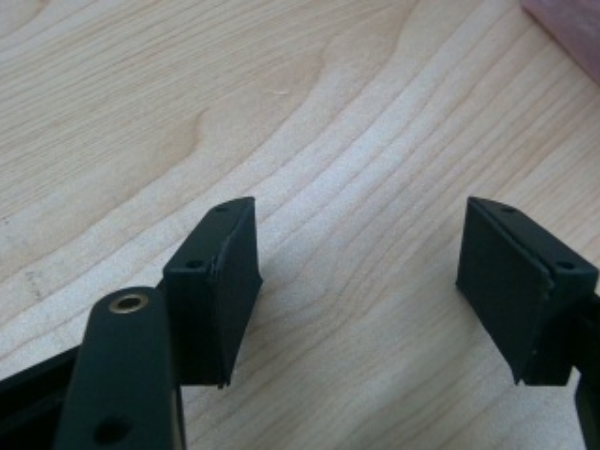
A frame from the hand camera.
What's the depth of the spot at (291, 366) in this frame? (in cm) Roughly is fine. 10 centimeters
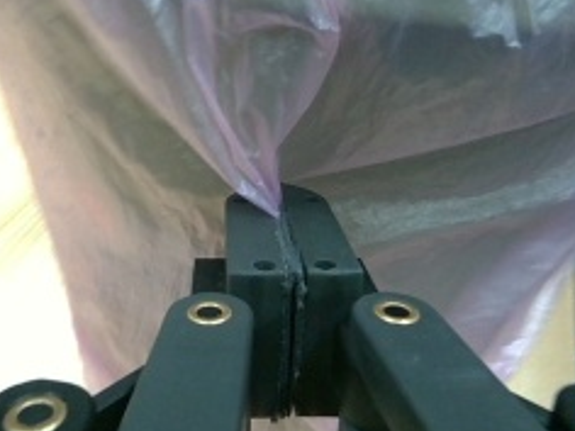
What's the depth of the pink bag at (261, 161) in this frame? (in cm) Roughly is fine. 12 centimeters
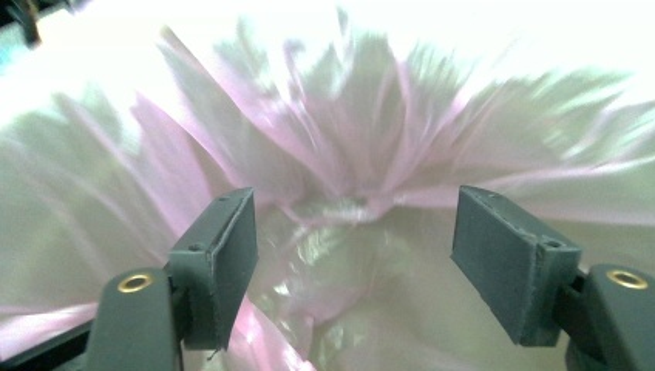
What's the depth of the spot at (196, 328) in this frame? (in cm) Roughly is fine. 7 centimeters
